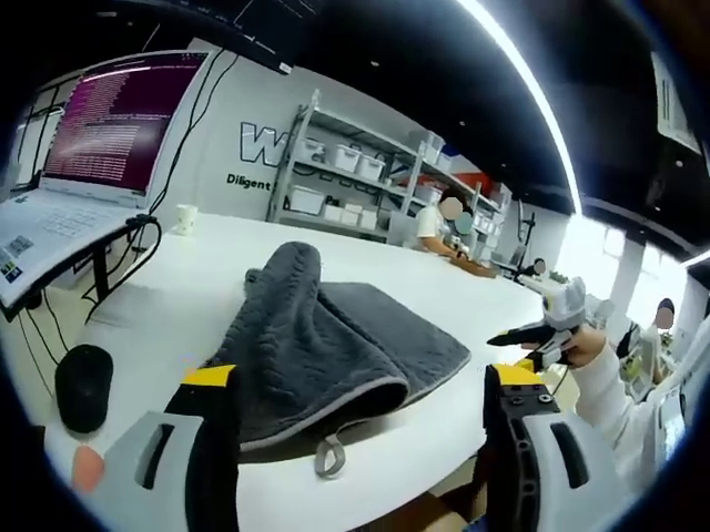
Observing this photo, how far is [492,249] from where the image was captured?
15.808 feet

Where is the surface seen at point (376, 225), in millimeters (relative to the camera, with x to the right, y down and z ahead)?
(242, -542, 3212)

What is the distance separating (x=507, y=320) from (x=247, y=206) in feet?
8.98

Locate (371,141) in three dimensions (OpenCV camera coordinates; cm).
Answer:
(15.3, -157.9, 271.0)

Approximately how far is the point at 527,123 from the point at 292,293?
3568 mm

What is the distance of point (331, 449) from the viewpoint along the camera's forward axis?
0.492 feet

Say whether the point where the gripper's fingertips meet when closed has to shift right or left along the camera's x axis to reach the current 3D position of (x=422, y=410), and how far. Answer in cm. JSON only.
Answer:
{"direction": "right", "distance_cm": 7.5}

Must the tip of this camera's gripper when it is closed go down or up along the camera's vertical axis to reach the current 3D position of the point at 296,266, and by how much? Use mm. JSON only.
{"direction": "up", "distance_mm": 48}

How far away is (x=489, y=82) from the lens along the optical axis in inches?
66.58

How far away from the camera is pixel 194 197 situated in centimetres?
209.7

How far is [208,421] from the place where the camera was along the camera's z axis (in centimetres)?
5.9

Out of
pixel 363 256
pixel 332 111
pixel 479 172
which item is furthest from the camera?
pixel 479 172

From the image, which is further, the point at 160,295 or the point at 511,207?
the point at 511,207

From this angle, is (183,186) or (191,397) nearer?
(191,397)

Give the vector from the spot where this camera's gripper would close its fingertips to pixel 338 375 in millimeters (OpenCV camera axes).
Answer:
(-19, 66, 103)

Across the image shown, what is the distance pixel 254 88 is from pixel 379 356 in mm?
3036

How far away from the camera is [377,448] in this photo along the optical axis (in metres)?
0.17

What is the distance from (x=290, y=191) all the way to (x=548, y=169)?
439.8cm

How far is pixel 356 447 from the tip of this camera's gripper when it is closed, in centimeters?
11.8

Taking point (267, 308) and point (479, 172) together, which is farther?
point (479, 172)

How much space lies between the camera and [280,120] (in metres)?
2.31

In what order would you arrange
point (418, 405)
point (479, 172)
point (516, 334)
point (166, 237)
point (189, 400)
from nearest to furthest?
point (189, 400)
point (418, 405)
point (516, 334)
point (166, 237)
point (479, 172)

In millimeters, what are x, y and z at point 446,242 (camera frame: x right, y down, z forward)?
(768, -199, 1960)

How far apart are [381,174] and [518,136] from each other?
230.8 cm

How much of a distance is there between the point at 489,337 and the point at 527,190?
583.8 centimetres

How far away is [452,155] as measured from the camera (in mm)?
3972

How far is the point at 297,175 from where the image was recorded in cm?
267.7
